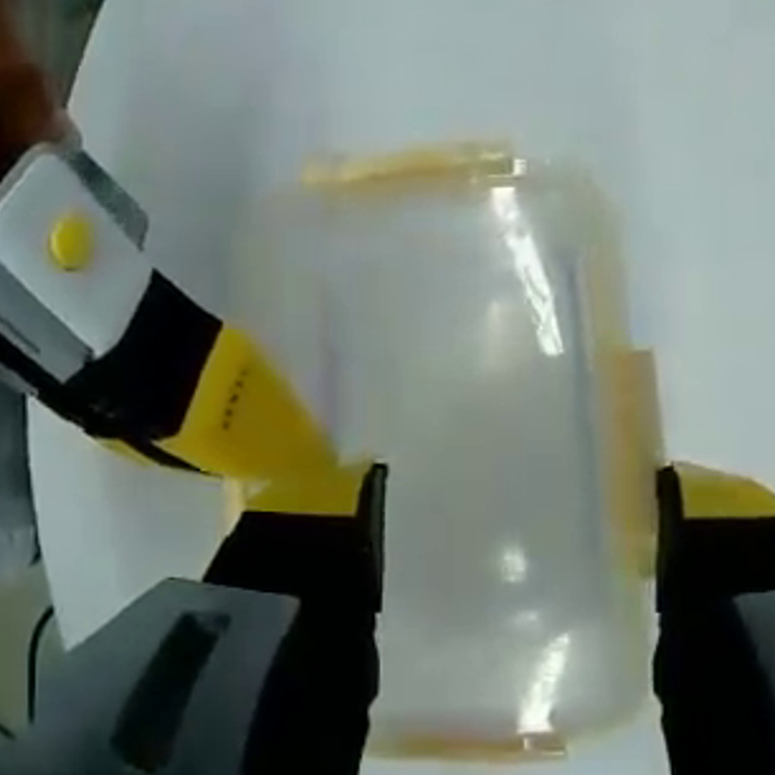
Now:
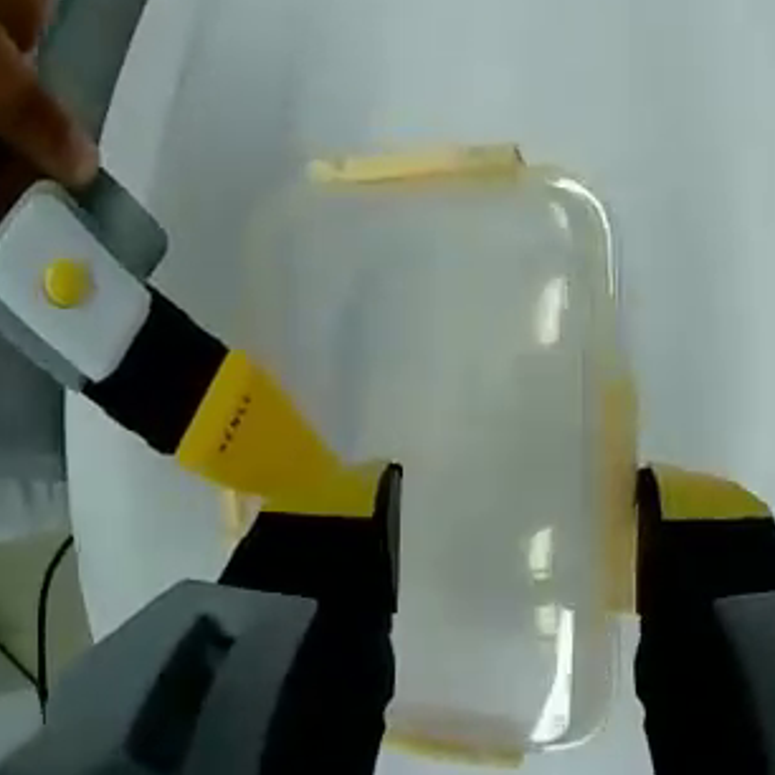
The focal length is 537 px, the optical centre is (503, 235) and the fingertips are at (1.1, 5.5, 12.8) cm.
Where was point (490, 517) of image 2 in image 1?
[482, 517]
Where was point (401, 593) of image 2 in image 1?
[385, 593]
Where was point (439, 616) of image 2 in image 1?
[420, 619]
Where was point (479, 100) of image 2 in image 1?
[433, 106]
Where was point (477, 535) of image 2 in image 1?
[467, 536]
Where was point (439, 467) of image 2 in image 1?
[428, 465]
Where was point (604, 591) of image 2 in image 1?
[615, 588]
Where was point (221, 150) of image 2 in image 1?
[180, 169]
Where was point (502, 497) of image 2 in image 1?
[495, 496]
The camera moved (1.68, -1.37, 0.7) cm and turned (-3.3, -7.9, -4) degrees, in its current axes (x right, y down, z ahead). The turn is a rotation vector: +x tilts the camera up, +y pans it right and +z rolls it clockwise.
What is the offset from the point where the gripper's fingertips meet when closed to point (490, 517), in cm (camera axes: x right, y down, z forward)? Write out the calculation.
Same point in image 1: (482, 517)
Lens distortion: significant, but it mostly cancels in the depth
With the camera's turn undone = (482, 517) rotated by (3.3, 7.9, 4) degrees = (538, 480)
Parallax in x = 538 − 490 = 48 px
Pixels from centre = 538 − 503 = 35 px
Depth = (focal length × move right − pixels from centre × move ahead) ÷ parallax = (537 × 1.68 − 35 × 0.7) ÷ 48 = (902.16 − 24.5) ÷ 48 = 877.66 ÷ 48 = 18.3 cm
Right of the camera ≈ -0.5 cm
Down from the camera ≈ 10.7 cm
Offset = (right, down, depth) − fingertips = (-0.5, 10.7, 18.3) − (1.1, 5.5, 12.8) = (-1.6, 5.2, 5.5) cm
Between the fingers? no
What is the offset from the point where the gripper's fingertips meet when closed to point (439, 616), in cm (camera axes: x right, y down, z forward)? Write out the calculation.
Same point in image 1: (420, 619)
Lens distortion: too large to triangulate
Estimated depth ≈ 17.6 cm
Right of the camera ≈ -2.6 cm
Down from the camera ≈ 15.4 cm
Offset = (right, down, depth) − fingertips = (-2.6, 15.4, 17.6) − (1.1, 5.5, 12.8) = (-3.7, 9.9, 4.8) cm
Between the fingers? no
